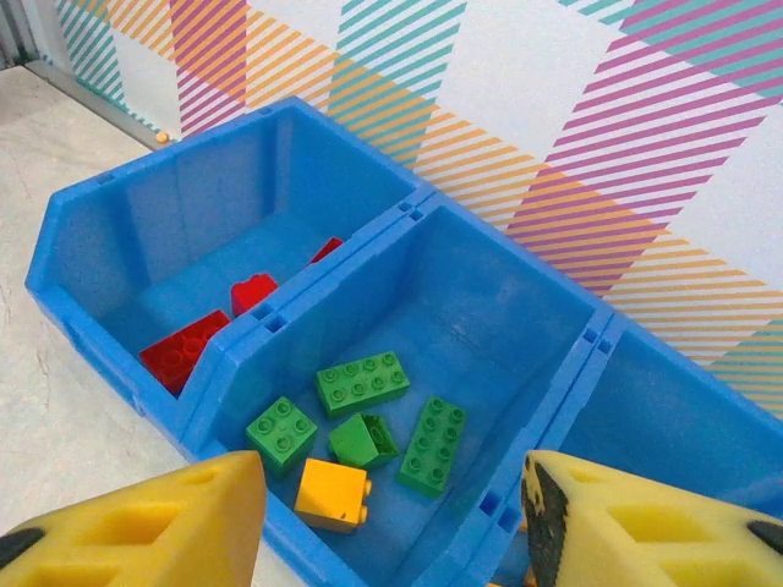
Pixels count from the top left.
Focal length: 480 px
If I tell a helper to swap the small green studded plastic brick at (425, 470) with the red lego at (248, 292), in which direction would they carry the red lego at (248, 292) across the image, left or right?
right
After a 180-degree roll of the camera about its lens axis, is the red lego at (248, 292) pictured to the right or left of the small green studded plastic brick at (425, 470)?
right
